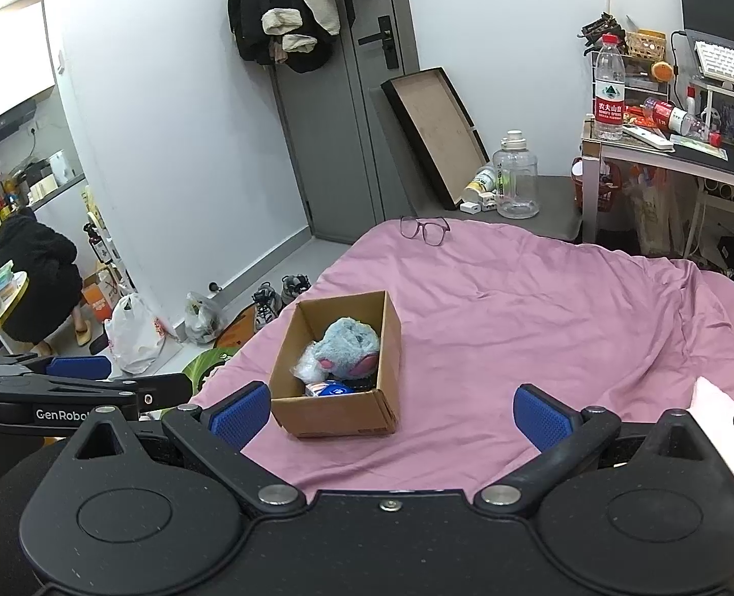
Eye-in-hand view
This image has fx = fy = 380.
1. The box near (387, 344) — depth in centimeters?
51.5
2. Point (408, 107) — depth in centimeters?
95.9
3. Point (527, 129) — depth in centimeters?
108.9
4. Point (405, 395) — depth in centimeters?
53.1
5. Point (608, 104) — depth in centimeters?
55.8
